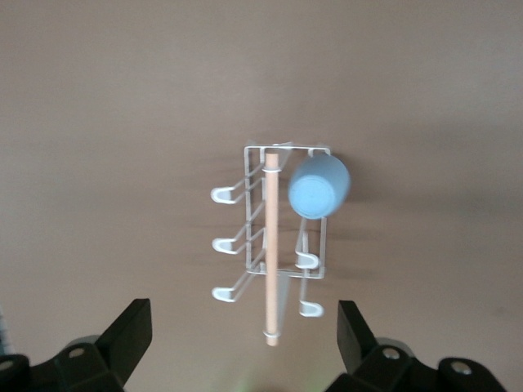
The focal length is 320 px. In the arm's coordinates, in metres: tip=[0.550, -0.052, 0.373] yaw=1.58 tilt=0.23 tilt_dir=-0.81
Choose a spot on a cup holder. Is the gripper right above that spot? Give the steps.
Cup holder: at (272, 212)
Where the gripper would land: (295, 182)
Gap right in the image ~ -0.013 m
Gap up in the image ~ -0.002 m
Image right, in the arm's axes = (cos(yaw), sin(yaw)) = (cos(1.58), sin(1.58)) = (-0.009, 1.000)
Image up, in the arm's axes = (-sin(yaw), cos(yaw)) = (-1.000, -0.009)
Move = gap right * image right + gap up * image up = -0.013 * (-0.009, 1.000) + (-0.002) * (-1.000, -0.009) = (0.002, -0.013) m
Target = tip + move = (0.550, -0.052) + (0.002, -0.013) = (0.552, -0.065) m
Length of the move = sqrt(0.002**2 + (-0.013)**2) = 0.013 m
Lined up (within 0.02 m)? 0.013 < 0.02, so yes
